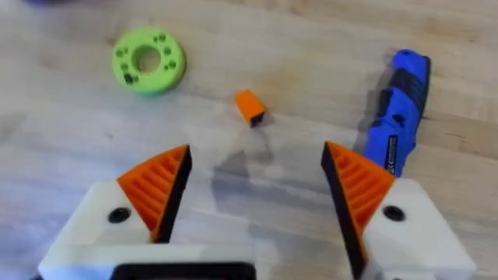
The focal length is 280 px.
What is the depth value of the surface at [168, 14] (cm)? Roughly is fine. around 38 cm
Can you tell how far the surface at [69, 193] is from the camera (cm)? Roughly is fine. around 37 cm
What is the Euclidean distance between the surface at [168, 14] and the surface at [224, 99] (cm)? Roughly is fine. around 14 cm
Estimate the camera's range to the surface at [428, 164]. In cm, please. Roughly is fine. around 37 cm
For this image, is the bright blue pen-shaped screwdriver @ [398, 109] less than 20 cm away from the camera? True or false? false
